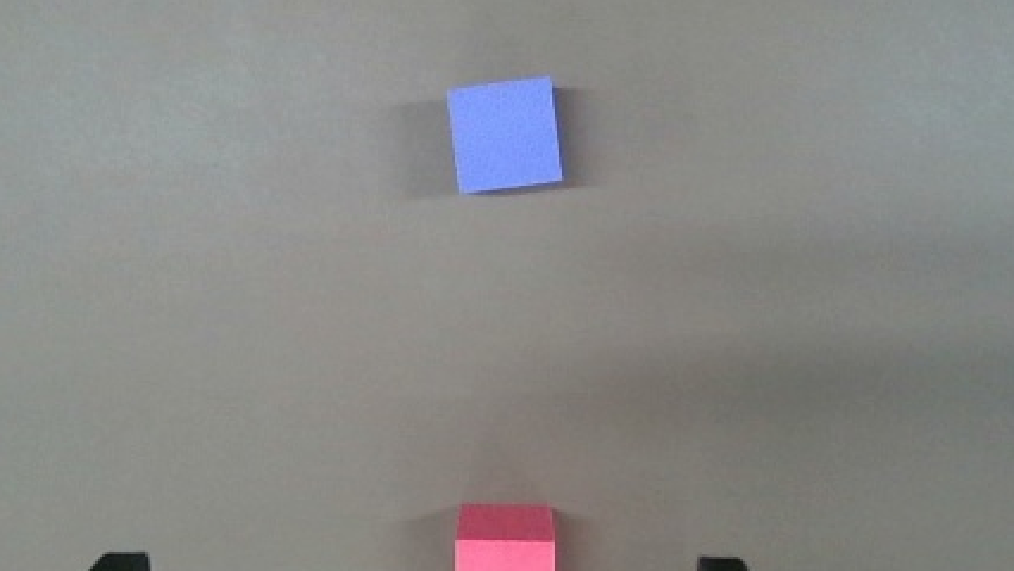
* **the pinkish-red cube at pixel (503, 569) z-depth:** 0.559 m
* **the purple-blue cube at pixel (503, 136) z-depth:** 0.533 m
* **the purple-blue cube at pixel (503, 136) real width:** 0.060 m
